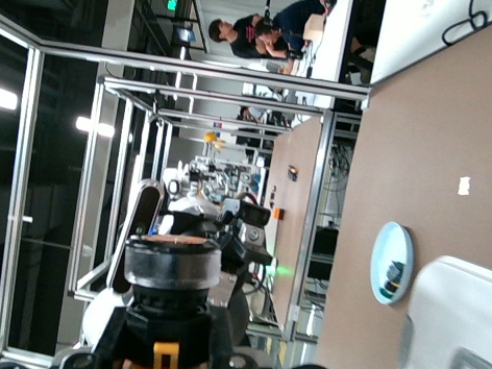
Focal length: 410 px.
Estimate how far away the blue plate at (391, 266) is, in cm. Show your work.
Real size ≈ 18.1 cm
Opposite edges: (388, 304), (396, 223)
Size in pixels = sqrt((396 - 388)^2 + (304 - 223)^2) = 81 px
Depth = focal length * real size / size in pixels = 410 * 18.1 / 81 = 91.6 cm
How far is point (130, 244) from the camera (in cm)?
15.2
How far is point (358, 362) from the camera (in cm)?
104.1
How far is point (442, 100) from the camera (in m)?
0.826
